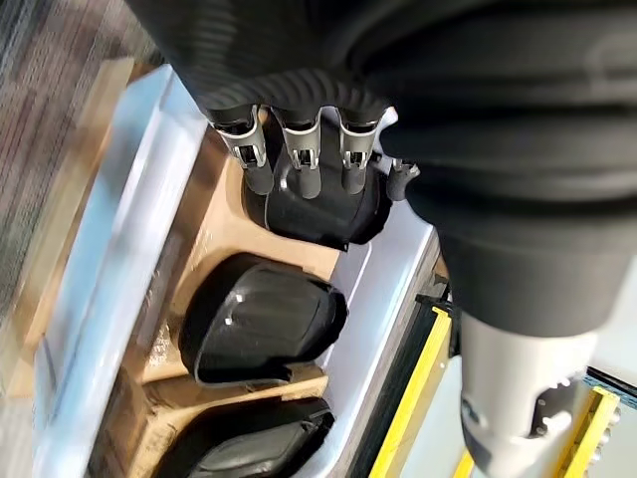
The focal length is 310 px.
| the surface at (472, 347) z-depth (millimeters) | 67 |
| range to the surface at (144, 358) (millimeters) | 359 |
| point-to-point distance the surface at (472, 347)–the surface at (144, 358) (millimeters) | 389 |
| camera proximity the surface at (29, 274) vs the surface at (180, 299) | surface at (180, 299) |
| how much farther the surface at (53, 17) is than the surface at (545, 229) (millimeters) | 427 |
| the surface at (48, 158) z distance from camera (millimeters) | 525 |
| spatial distance the surface at (180, 299) to the surface at (48, 158) (millimeters) | 417 |
